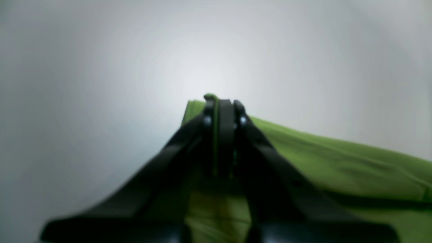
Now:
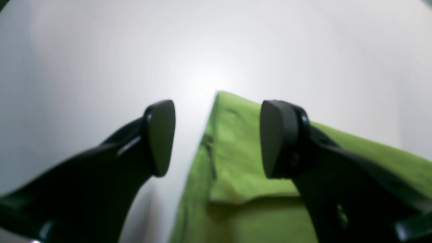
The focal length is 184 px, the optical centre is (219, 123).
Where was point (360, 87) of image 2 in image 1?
[384, 99]
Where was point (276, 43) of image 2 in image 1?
[263, 44]
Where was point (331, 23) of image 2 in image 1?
[338, 10]
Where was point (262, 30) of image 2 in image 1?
[243, 28]
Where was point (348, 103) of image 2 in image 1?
[369, 124]
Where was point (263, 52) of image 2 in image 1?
[246, 60]
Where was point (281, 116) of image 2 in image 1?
on the gripper
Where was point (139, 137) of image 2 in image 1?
on the gripper
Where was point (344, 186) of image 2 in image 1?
on the gripper
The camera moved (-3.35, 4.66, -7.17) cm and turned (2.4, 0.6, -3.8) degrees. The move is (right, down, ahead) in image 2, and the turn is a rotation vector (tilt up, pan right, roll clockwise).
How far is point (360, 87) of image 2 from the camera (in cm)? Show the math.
Match in image 1: (384, 99)
Lens distortion: small
With the camera's turn undone = (384, 99) rotated by (-2.4, -0.6, 3.8) degrees = (381, 118)
Shift in y = 118 - 87 = 31 px
Pixels from centre = 118 - 123 = -5 px
Depth = (focal length * move down - pixels from centre * move ahead) / shift = (184 * 4.66 - (-5) * (-7.17)) / 31 = (857.44 - 35.85) / 31 = 821.59 / 31 = 26.5 cm
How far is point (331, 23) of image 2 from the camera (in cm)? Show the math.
Match in image 1: (338, 10)
Lens distortion: small
With the camera's turn undone = (338, 10) rotated by (-2.4, -0.6, 3.8) degrees = (339, 29)
Shift in x = 339 - 331 = 8 px, too small to triangulate
Estimated depth ~ 30.0 cm
